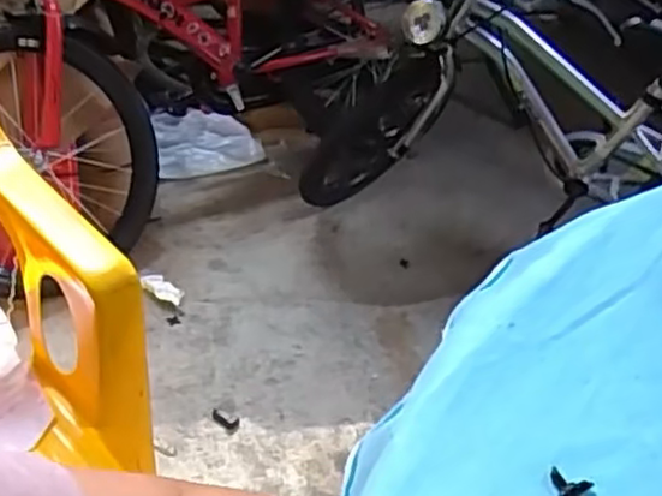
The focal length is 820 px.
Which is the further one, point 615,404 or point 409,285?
point 409,285

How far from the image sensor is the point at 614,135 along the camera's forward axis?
157.3 cm

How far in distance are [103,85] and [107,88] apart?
0.015m

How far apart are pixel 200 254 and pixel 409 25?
64.8 centimetres

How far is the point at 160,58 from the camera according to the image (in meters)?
2.171

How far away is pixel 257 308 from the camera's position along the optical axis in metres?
1.627

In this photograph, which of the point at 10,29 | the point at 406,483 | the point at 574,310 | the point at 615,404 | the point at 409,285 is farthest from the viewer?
the point at 409,285

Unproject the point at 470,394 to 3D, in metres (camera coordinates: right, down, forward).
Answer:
(0.072, 0.077, 0.432)

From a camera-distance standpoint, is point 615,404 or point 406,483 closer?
point 406,483

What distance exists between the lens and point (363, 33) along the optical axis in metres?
1.993

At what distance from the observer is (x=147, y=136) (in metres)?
1.724

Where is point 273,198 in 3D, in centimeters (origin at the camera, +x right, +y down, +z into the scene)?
(-13.6, -11.4, 189.0)

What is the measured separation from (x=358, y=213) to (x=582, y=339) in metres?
1.492

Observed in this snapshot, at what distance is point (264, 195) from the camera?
1.899 metres

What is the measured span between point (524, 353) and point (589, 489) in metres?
0.087

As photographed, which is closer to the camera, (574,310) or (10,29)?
(574,310)

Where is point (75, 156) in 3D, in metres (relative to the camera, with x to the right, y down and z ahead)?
(-0.505, -0.180, 1.587)

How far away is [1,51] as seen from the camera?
4.953 ft

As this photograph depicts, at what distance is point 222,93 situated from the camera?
1.852 m

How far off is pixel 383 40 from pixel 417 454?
5.535 feet

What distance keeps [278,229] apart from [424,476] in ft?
4.654

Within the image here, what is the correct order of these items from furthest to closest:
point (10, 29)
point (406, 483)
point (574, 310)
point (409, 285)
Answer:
point (409, 285), point (10, 29), point (574, 310), point (406, 483)

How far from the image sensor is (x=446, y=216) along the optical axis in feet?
6.083
